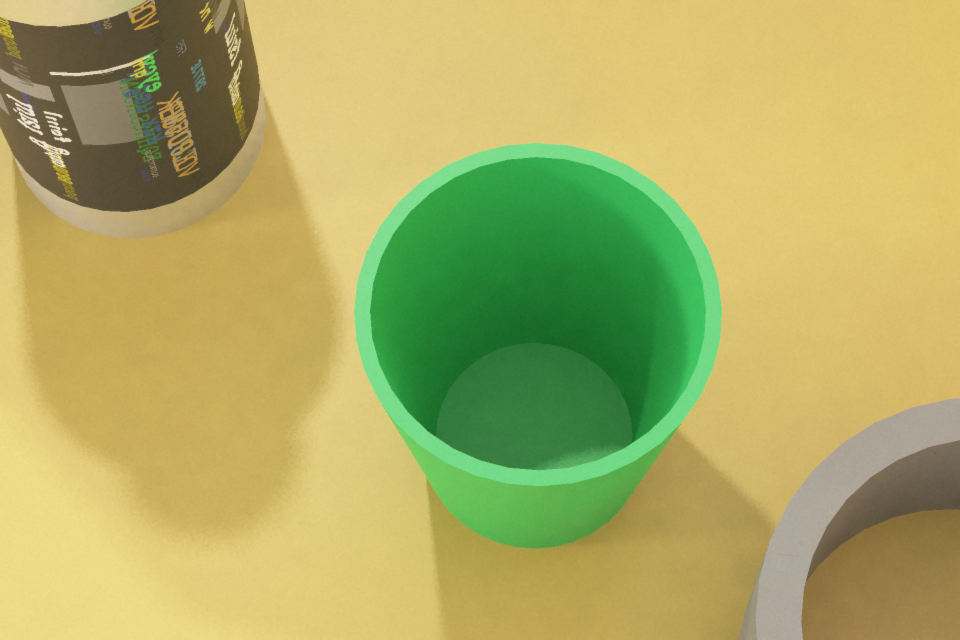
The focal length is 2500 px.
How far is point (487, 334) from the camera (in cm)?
53.3
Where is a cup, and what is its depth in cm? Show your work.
Position in the image: (537, 335)
Edges: (425, 475), (637, 172)
Size in the image = sqrt((637 - 425)^2 + (475 - 172)^2) = 370 px
Physical size: about 7.2 cm
Distance = focal length * physical size / size in the image = 2500 * 7.2 / 370 = 48.6 cm
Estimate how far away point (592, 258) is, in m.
0.505
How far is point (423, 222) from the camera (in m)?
0.480
